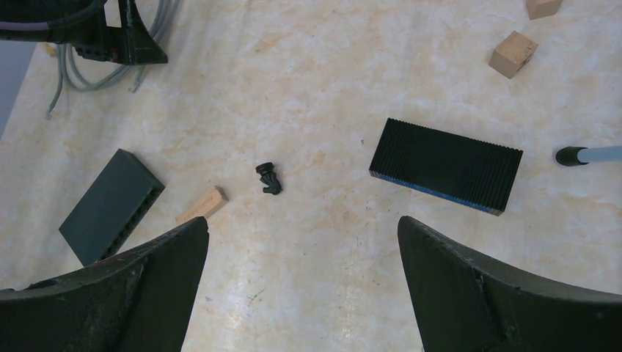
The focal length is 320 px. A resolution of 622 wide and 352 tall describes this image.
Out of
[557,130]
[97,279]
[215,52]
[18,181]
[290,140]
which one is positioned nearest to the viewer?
[97,279]

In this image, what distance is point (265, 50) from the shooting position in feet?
1.558

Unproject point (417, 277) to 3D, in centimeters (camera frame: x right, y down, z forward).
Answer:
(4.1, 3.8, 12.1)

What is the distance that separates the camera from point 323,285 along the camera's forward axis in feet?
1.202

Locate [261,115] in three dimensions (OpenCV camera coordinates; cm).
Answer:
(-7.0, -8.9, 44.9)

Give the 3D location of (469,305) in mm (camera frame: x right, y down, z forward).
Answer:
(42, 34, 83)

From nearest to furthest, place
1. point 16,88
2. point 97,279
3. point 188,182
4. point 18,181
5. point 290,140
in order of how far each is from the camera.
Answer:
point 97,279
point 290,140
point 188,182
point 18,181
point 16,88

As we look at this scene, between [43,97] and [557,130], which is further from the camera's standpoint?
[43,97]

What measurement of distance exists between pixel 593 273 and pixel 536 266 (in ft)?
0.147

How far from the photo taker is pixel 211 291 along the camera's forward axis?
409 millimetres

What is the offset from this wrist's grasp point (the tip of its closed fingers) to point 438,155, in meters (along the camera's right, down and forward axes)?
(0.139, -0.044, 0.187)

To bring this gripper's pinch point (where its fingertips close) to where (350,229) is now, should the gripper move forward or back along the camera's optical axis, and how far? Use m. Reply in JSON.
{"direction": "forward", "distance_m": 0.224}

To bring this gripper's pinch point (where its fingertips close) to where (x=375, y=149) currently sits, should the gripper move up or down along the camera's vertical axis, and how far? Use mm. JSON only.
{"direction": "up", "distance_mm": 56}

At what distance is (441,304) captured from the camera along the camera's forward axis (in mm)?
101

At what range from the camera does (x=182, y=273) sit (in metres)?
0.116

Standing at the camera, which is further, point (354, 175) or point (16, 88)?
point (16, 88)

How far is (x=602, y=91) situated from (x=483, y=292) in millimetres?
378

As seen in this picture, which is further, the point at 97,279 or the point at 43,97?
the point at 43,97

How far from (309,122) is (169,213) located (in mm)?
241

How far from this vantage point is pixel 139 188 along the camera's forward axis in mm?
456

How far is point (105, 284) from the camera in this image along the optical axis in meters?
0.073

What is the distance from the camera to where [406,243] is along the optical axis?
0.135 m

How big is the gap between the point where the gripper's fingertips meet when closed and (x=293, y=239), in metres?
0.249

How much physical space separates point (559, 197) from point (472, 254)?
0.960ft

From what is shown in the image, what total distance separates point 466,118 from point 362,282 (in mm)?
221

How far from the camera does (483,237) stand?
327mm
